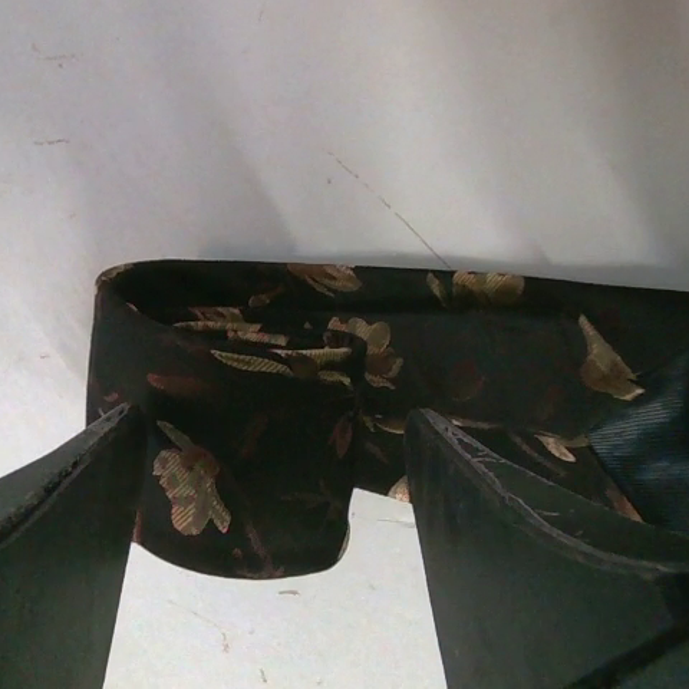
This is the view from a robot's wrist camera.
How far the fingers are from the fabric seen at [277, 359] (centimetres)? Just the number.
1.8

